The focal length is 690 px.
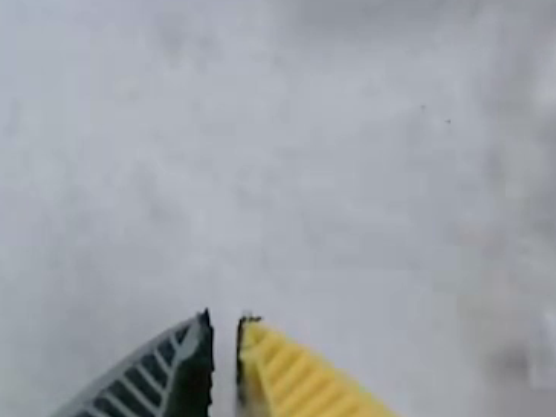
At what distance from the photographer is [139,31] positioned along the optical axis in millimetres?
231

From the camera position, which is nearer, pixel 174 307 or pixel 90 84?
pixel 174 307

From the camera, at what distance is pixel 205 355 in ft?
0.39

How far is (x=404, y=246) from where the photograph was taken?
17.5cm

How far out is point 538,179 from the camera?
0.17m

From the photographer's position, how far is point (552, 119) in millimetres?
174

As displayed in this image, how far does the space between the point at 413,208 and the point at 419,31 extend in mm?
53

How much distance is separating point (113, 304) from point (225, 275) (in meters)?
0.04

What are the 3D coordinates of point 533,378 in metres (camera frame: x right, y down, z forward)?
(0.057, 0.038, 0.154)

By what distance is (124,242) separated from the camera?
0.669 ft

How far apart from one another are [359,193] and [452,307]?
0.128 ft

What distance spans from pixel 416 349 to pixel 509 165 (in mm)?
51

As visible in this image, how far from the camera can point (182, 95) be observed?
21.7 centimetres

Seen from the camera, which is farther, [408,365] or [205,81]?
[205,81]

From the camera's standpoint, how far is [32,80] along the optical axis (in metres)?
0.24

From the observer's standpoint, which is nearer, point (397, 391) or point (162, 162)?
point (397, 391)

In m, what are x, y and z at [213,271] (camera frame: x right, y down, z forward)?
(-0.018, 0.017, 0.190)

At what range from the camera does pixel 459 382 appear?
6.27 inches

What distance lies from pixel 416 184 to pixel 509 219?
2.5cm

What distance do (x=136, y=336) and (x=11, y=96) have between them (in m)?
0.10

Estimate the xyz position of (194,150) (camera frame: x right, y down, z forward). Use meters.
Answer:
(-0.025, -0.018, 0.208)
